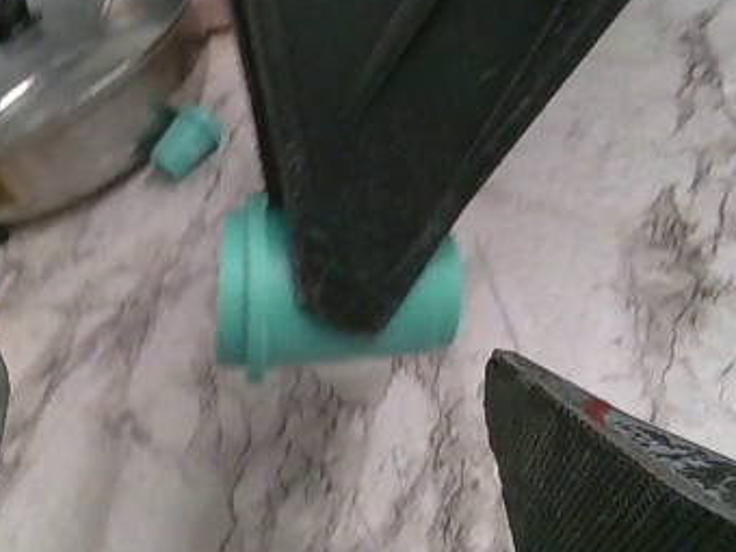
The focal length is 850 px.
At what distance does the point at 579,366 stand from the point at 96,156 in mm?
339

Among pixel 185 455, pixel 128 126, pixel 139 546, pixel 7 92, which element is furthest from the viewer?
pixel 7 92

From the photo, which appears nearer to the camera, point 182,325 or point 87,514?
point 87,514

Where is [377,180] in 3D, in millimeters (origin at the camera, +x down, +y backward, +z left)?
(-15, -137, -1)

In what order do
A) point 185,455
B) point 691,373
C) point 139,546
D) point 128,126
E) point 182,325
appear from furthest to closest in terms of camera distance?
point 128,126 → point 182,325 → point 185,455 → point 139,546 → point 691,373

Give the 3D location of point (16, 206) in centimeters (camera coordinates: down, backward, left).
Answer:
(-4.6, -54.2, 23.5)

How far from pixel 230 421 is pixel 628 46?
0.973 feet

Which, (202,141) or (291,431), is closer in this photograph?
(291,431)

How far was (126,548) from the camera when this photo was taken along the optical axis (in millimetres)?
347

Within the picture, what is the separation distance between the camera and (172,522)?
0.35 metres

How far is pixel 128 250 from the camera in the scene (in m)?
0.51

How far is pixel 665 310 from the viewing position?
34.8 centimetres

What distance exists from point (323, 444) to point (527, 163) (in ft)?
0.60

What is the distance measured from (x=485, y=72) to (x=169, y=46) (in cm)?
45.1

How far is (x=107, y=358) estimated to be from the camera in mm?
441

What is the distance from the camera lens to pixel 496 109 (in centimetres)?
13.7

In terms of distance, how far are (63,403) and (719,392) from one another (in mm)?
302

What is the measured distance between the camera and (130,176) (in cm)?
57.0

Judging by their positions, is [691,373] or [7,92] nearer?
[691,373]

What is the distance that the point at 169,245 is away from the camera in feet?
1.63

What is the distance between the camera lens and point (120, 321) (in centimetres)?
45.9

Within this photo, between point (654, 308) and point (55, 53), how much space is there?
50.9 centimetres

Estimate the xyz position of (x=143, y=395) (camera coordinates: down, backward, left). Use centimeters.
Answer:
(5.9, -41.1, 11.1)
